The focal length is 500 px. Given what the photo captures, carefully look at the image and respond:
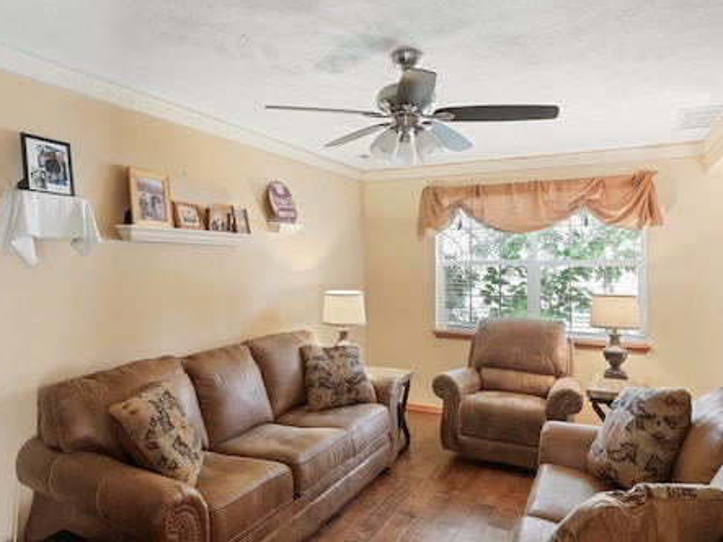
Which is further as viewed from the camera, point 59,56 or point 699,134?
point 699,134

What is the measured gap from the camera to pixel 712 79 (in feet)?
8.90

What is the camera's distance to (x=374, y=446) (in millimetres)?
3324

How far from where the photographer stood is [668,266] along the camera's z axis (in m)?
4.26

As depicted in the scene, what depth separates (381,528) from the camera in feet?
9.38

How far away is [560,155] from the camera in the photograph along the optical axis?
178 inches

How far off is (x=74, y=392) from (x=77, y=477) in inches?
16.3

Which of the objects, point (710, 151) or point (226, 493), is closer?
point (226, 493)

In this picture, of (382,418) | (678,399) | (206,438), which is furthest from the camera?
(382,418)

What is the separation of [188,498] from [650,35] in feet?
8.86

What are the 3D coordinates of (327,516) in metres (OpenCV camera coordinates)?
(-0.19, 1.35, 2.80)

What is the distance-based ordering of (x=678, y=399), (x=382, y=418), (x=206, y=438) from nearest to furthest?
1. (x=678, y=399)
2. (x=206, y=438)
3. (x=382, y=418)

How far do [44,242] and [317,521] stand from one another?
79.1 inches

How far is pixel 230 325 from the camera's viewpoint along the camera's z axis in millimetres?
3586

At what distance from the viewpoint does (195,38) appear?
2126 mm

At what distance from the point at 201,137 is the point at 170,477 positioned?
2.16 m

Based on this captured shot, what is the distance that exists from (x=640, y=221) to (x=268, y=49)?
135 inches

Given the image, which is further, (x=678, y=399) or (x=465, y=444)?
(x=465, y=444)

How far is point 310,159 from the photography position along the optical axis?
4.44 m

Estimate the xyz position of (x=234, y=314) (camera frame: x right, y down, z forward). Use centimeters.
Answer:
(-93, 31, 361)

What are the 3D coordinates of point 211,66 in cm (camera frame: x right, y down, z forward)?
(-76, -103, 244)

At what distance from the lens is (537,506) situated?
212cm

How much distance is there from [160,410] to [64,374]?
25.3 inches
